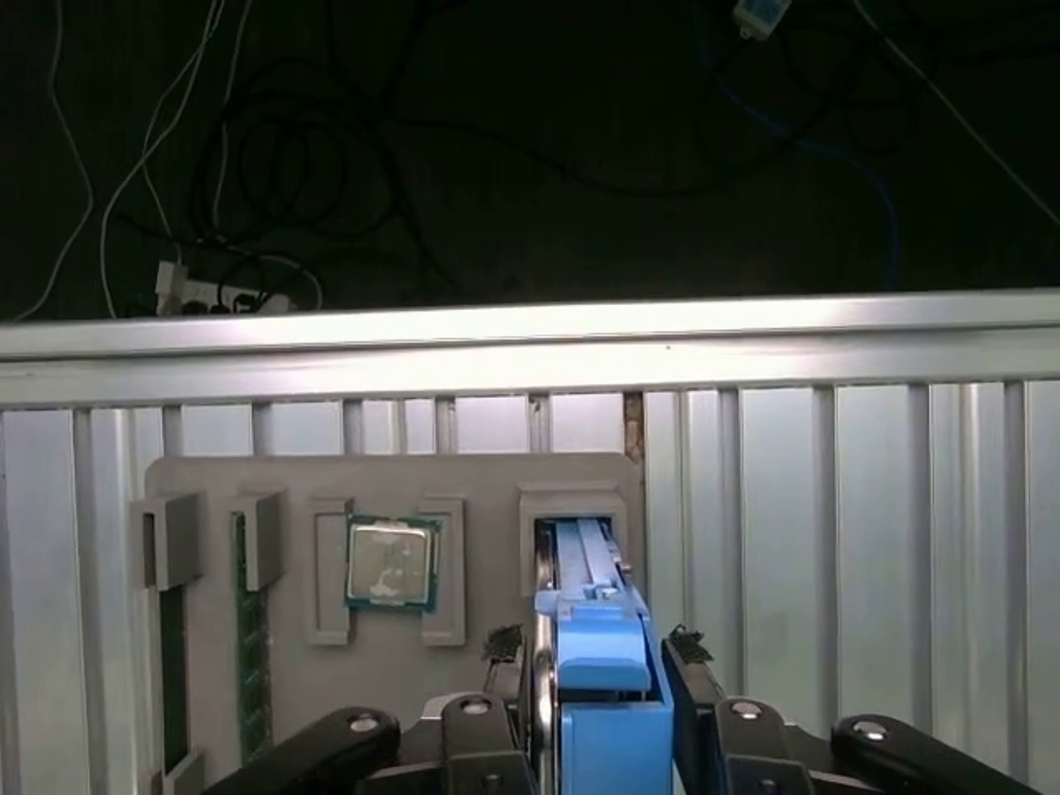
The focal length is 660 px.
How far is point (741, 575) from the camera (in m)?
0.276
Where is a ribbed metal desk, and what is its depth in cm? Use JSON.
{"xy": [827, 549], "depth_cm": 27.5}
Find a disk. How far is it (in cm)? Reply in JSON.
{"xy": [603, 714], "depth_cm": 11.9}
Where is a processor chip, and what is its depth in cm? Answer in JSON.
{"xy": [390, 562], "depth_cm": 25.9}
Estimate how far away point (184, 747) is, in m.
0.270
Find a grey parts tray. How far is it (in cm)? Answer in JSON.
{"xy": [497, 479], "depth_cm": 27.0}
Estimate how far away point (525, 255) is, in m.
1.091
